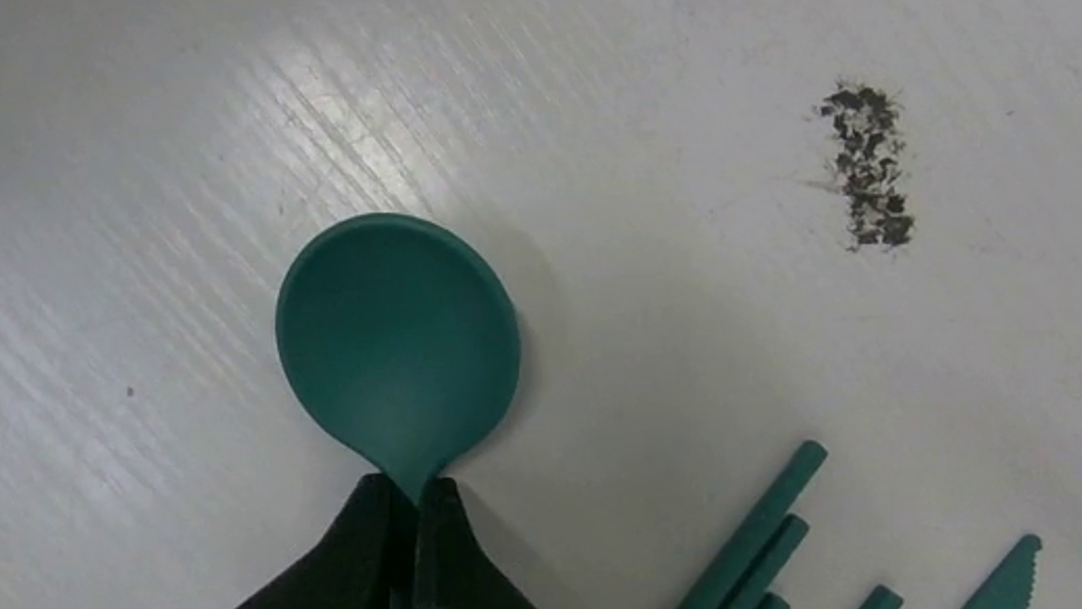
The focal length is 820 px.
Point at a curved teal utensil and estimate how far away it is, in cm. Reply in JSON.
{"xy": [397, 334], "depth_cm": 13.9}
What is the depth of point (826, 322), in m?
0.146
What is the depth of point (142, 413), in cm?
14.9
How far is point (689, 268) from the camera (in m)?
0.144
